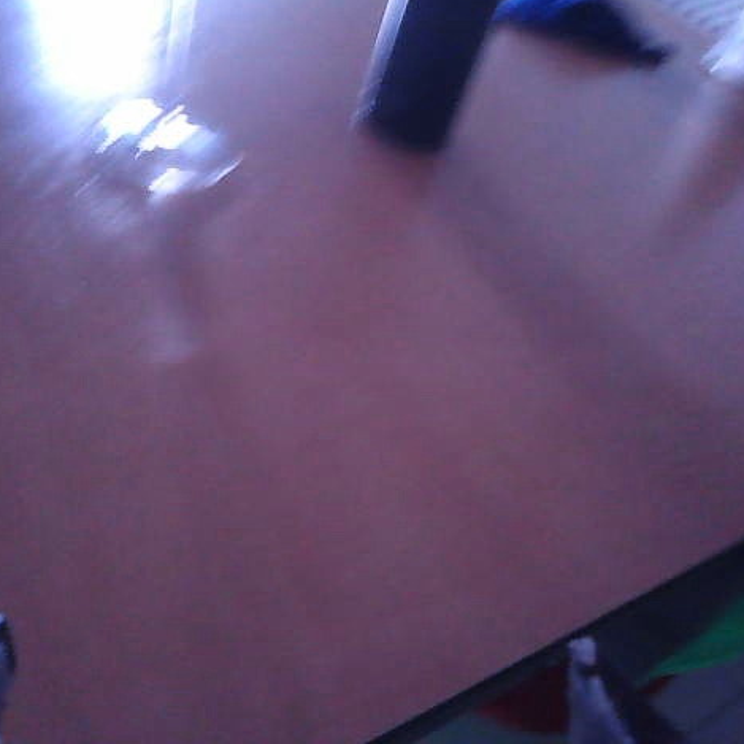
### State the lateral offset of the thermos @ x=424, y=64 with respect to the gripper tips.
My estimate is 4.7 centimetres right.

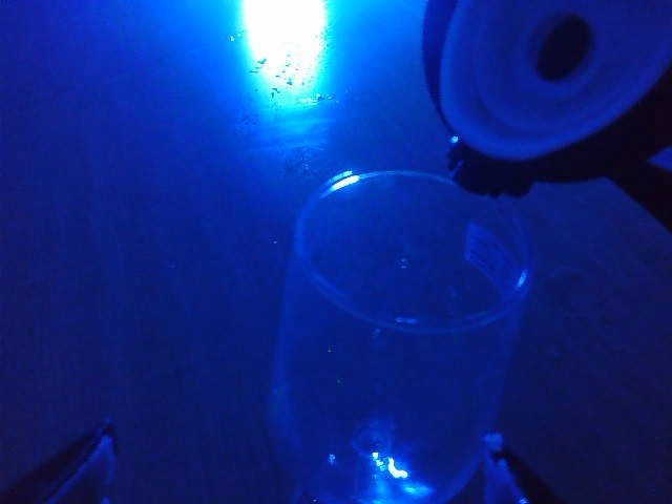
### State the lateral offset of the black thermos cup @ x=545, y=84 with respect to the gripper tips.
My estimate is 4.6 centimetres right.

